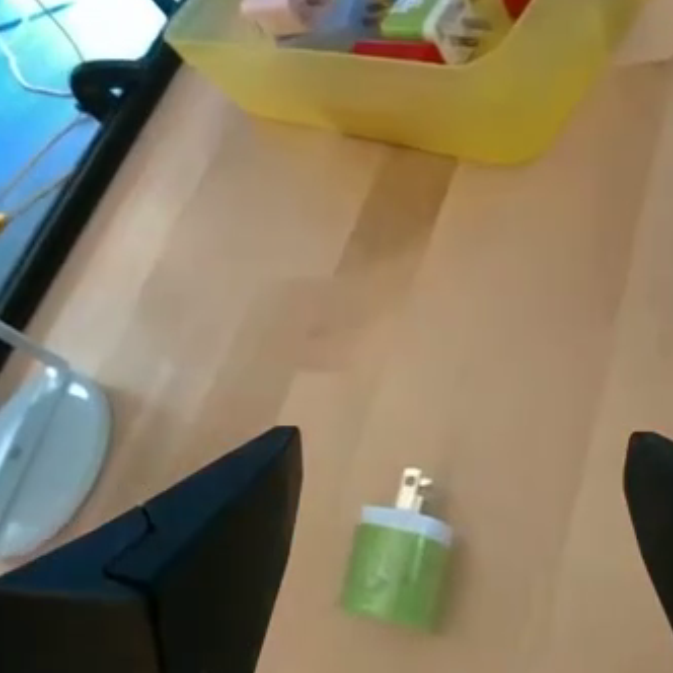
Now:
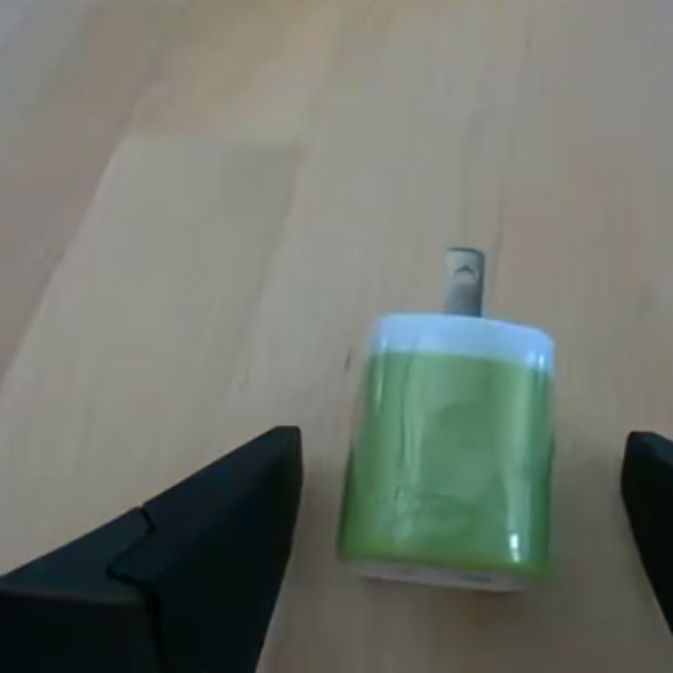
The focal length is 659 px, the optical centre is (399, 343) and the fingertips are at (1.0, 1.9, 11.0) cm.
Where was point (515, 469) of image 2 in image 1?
[409, 581]
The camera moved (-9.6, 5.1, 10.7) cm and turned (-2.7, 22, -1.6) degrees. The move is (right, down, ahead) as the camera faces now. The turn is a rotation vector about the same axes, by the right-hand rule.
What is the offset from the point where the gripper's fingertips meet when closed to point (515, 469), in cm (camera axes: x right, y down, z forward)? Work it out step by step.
Match in image 1: (409, 581)
Lens distortion: small
With the camera's turn undone = (409, 581) rotated by (2.7, -22, 1.6) degrees = (139, 559)
Disparity in x = 139 − 515 = -376 px
Pixels from centre = 139 − 399 = -260 px
Depth = (focal length × move right − pixels from centre × move ahead) / disparity = (659 × (-9.6) − (-260) × 10.7) / (-376) = (-6326.4 − (-2782)) / (-376) = -3544.4 / (-376) = 9.4 cm
Right of the camera = (x − centre x) × depth / focal length = (515 − 399) × 9.4 / 659 = 1.7 cm
Down from the camera = (y − centre y) × depth / focal length = (469 − 343) × 9.4 / 659 = 1.8 cm
From the fingertips = (right, down, depth) − fingertips = (1.7, 1.8, 9.4) − (1.0, 1.9, 11.0) = (0.7, -0.1, -1.6) cm
If I closed now, would that point be between the fingertips? yes
